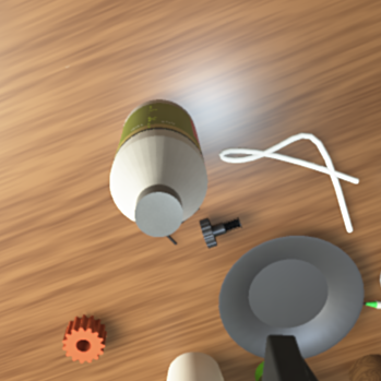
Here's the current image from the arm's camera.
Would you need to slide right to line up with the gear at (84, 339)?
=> no
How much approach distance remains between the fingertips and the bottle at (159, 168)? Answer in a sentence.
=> That'd be 20.4 centimetres.
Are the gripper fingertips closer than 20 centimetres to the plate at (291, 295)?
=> no
